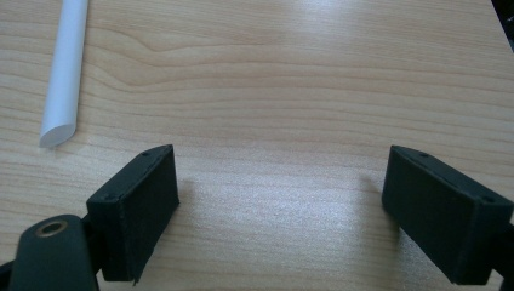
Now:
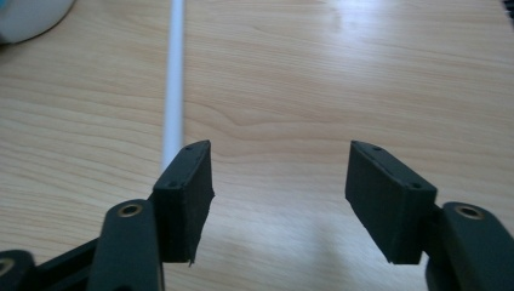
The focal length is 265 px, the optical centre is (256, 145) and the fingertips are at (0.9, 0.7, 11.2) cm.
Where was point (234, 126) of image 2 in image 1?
[149, 52]
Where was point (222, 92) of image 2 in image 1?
[136, 16]
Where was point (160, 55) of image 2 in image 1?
out of view
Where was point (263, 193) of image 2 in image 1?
[178, 123]
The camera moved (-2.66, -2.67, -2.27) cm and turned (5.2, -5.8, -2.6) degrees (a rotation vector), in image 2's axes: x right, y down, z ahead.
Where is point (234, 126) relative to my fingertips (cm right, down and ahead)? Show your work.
Match in image 1: (149, 52)
Lens distortion: small
Without the rotation = (149, 52) rotated by (-5.2, 5.8, 2.6) degrees = (185, 77)
Shift in x = 185 - 234 = -49 px
Pixels from centre = 185 - 256 = -71 px
Depth = (focal length · move right - pixels from centre · move ahead) / shift = (265 · (-2.66) - (-71) · (-2.27)) / (-49) = (-704.9 - 161.17) / (-49) = -866.07 / (-49) = 17.7 cm
Right of the camera = (x - centre x) · depth / focal length = (234 - 256) · 17.7 / 265 = -1.5 cm
Down from the camera = (y - centre y) · depth / focal length = (126 - 145) · 17.7 / 265 = -1.3 cm
Offset = (right, down, depth) - fingertips = (-1.5, -1.3, 17.7) - (0.9, 0.7, 11.2) = (-2.4, -2.0, 6.5) cm
Between the fingers? no
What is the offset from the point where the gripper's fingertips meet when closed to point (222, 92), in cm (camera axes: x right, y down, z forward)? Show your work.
Match in image 1: (136, 16)
Lens distortion: small
Without the rotation = (136, 16) rotated by (-5.2, 5.8, 2.6) degrees = (176, 44)
Shift in y = 44 - 92 = -48 px
Pixels from centre = 44 - 145 = -101 px
Depth = (focal length · move down - pixels from centre · move ahead) / shift = (265 · (-2.67) - (-101) · (-2.27)) / (-48) = (-707.55 - 229.27) / (-48) = -936.82 / (-48) = 19.5 cm
Right of the camera = (x - centre x) · depth / focal length = (222 - 256) · 19.5 / 265 = -2.5 cm
Down from the camera = (y - centre y) · depth / focal length = (92 - 145) · 19.5 / 265 = -3.9 cm
Offset = (right, down, depth) - fingertips = (-2.5, -3.9, 19.5) - (0.9, 0.7, 11.2) = (-3.4, -4.6, 8.3) cm
Between the fingers? no
